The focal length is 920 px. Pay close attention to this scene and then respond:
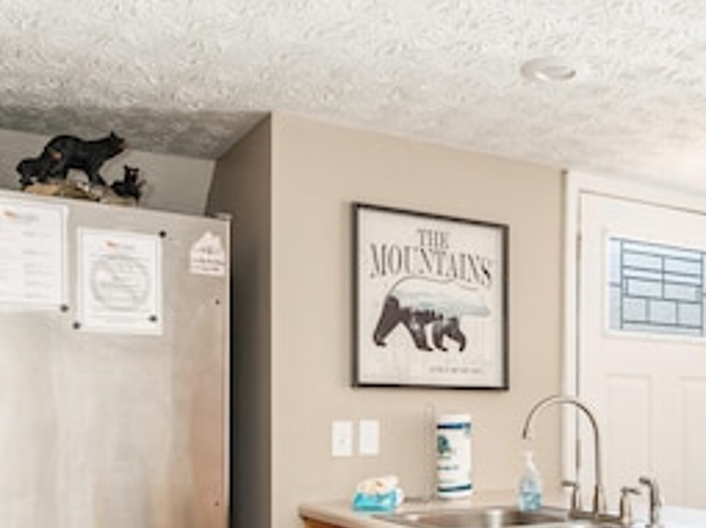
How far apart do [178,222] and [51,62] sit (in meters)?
0.52

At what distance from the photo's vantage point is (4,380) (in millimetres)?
2594

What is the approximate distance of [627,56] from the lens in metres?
2.45

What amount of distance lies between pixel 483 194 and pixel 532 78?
76cm

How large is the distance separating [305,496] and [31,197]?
3.81ft

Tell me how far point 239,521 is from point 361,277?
92 cm

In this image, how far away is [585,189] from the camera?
3547 millimetres

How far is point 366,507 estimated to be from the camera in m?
2.70

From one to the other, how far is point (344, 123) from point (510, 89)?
618 mm

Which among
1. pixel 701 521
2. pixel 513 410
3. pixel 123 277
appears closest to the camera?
pixel 701 521

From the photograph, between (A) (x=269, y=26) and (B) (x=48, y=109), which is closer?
(A) (x=269, y=26)

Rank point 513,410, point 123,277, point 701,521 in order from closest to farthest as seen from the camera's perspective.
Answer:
point 701,521 < point 123,277 < point 513,410

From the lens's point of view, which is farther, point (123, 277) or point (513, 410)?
point (513, 410)

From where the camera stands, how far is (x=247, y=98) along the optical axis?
2962 millimetres

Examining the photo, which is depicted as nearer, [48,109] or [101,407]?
[101,407]

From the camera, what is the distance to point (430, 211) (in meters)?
3.25

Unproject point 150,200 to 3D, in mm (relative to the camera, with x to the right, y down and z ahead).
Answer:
(-728, -220, 3691)

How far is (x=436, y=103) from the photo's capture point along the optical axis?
2910 mm

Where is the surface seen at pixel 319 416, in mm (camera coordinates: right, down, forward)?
(-100, 493, 2992)

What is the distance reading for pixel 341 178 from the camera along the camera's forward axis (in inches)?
124

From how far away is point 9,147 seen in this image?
3.46 metres

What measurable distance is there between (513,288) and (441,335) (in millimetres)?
359

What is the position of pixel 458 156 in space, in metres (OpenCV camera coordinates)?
(0.38, -0.38, 3.34)
